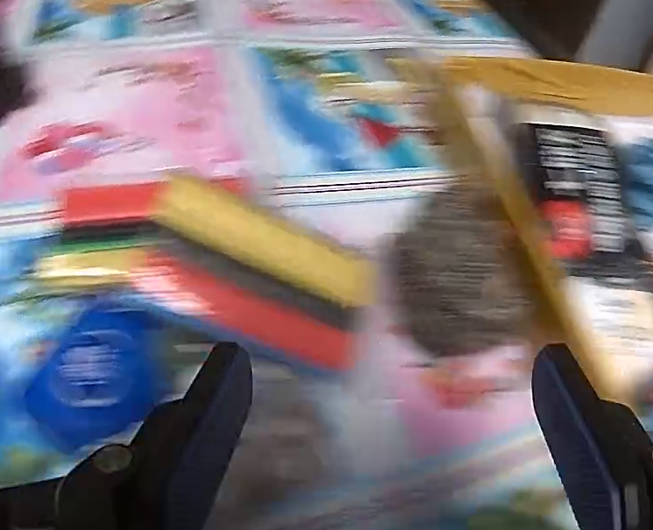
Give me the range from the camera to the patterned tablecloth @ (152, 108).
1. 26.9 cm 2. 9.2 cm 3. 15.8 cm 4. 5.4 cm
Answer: 1
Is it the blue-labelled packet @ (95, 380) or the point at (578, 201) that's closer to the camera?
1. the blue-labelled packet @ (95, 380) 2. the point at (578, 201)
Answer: 1
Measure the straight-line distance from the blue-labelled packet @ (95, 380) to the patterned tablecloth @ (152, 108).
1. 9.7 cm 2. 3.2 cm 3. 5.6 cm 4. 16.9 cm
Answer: 4
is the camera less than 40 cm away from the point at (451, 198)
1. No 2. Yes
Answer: 2
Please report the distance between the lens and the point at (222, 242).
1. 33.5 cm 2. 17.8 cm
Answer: 2
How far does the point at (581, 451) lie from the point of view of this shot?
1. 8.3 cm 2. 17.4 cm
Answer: 1
